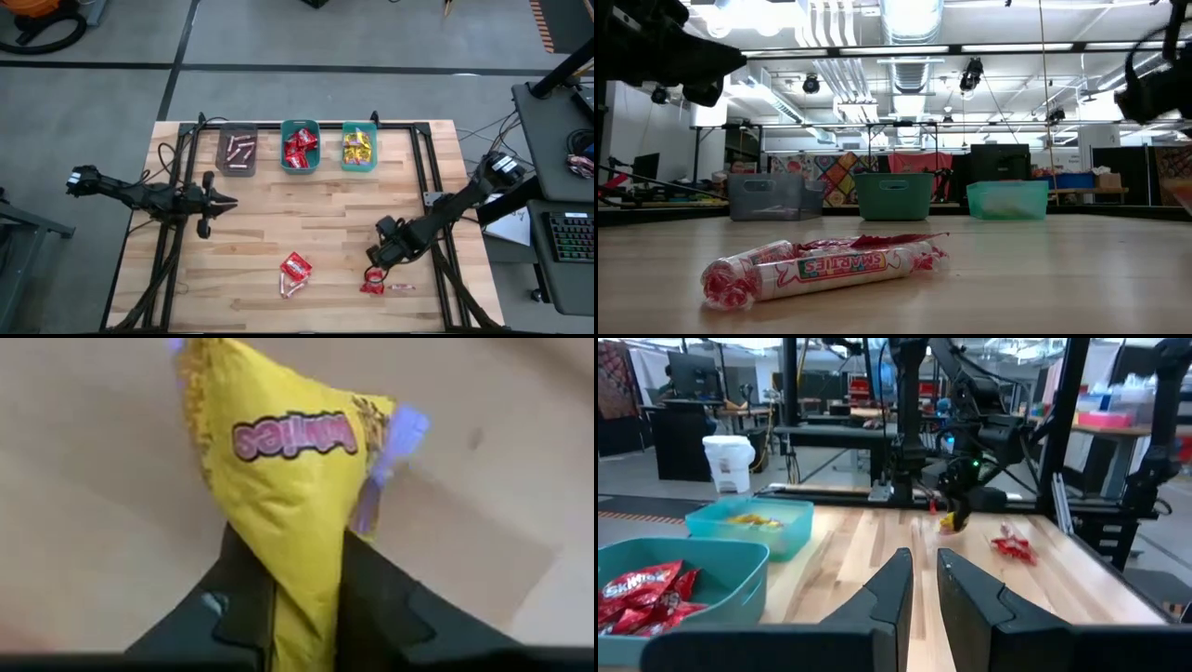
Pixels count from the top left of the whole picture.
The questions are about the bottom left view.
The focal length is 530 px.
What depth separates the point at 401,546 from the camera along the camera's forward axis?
0.139 meters

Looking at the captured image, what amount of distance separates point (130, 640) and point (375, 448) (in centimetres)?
9.1

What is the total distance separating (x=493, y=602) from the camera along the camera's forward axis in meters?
0.146

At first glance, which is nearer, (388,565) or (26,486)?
(388,565)

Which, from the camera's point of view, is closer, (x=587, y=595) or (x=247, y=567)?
(x=247, y=567)

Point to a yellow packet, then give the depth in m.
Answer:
[283,476], 0.080 m

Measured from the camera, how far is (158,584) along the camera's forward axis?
140mm

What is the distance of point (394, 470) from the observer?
129 mm

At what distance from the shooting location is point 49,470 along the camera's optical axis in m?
0.127

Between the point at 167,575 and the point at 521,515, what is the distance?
9.2cm

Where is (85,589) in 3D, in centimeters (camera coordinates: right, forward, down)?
(-5.7, 13.9, 2.2)

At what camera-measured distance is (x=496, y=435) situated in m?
0.130

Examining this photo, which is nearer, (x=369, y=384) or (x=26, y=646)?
(x=369, y=384)

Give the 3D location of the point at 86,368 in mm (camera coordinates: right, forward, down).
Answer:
(-50, 119, -32)

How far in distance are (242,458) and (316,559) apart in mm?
19

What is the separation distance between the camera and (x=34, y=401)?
0.398 feet

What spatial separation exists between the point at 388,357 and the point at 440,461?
29 millimetres

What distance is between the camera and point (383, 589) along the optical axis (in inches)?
3.00
